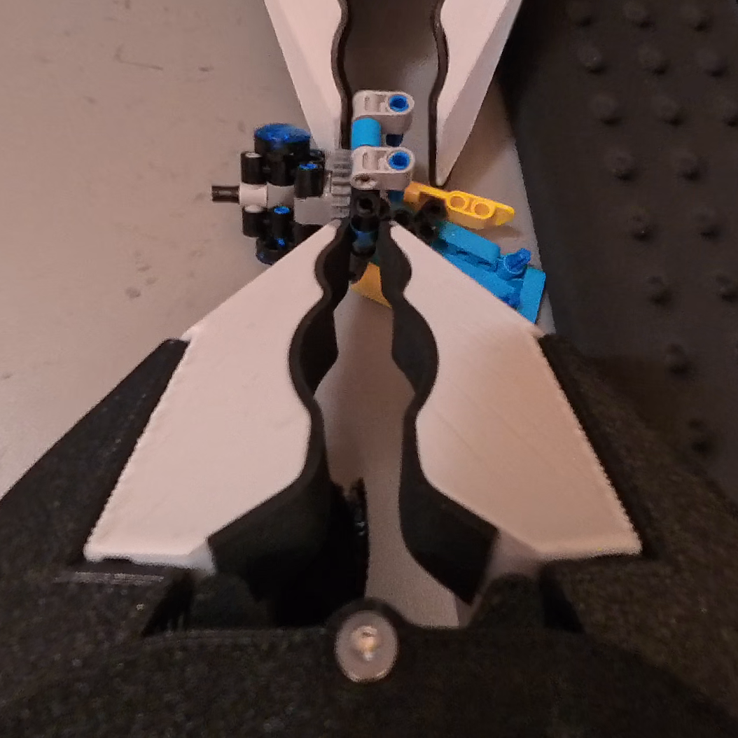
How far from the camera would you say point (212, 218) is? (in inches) Estimated at 6.8 inches.
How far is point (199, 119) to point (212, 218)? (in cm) Estimated: 3.7 centimetres.
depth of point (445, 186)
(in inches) The camera is 7.3 inches from point (445, 186).
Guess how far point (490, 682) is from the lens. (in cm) I'd say 5.4 centimetres.
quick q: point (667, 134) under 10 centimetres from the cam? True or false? False.
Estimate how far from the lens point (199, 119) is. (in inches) 7.0 inches.
